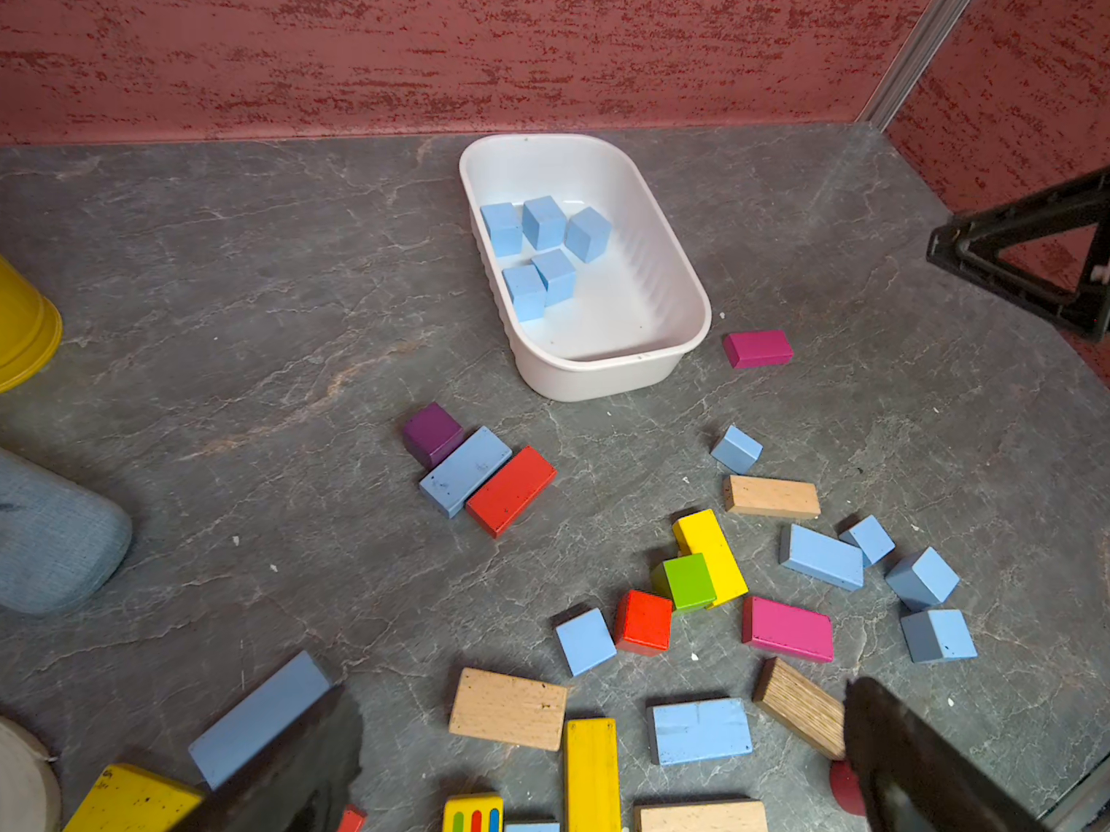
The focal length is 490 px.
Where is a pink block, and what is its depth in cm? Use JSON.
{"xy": [785, 629], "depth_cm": 33.7}
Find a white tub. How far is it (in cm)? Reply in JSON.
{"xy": [644, 283], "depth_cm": 46.7}
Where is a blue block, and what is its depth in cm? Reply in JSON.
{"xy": [231, 742], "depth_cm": 24.5}
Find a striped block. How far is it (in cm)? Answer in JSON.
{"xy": [470, 811], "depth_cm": 24.2}
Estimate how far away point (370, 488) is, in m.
0.334
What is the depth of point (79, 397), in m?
0.320
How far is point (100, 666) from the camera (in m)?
0.259
